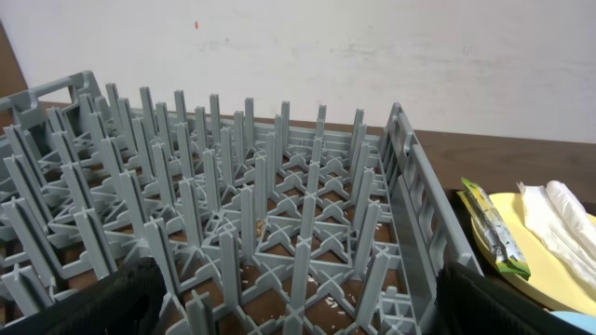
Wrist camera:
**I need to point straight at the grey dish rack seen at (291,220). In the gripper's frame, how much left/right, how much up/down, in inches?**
left: 0.4 inches, then down: 5.0 inches

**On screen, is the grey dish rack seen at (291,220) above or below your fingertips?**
above

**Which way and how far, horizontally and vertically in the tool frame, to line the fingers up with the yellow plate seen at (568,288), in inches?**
right: 10.3 inches, then down: 6.4 inches

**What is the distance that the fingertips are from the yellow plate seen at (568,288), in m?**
approximately 0.337 metres

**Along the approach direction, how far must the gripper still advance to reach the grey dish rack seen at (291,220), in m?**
approximately 0.204 metres

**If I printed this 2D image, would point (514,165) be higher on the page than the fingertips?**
yes

